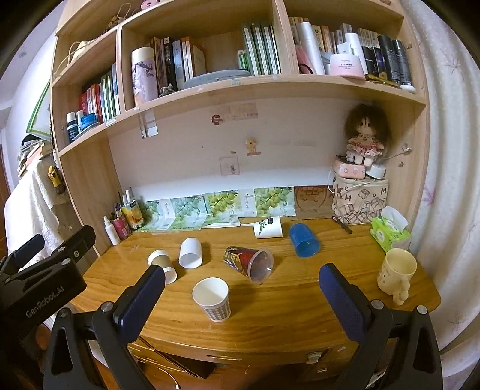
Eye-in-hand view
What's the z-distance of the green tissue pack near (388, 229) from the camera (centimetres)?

42.0 centimetres

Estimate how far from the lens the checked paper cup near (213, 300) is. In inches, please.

12.5 inches

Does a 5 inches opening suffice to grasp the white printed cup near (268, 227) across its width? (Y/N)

Y

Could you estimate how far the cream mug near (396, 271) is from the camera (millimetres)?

278 millimetres

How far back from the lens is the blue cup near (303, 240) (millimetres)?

473 millimetres

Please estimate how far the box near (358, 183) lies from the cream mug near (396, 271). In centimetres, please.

32.2 centimetres

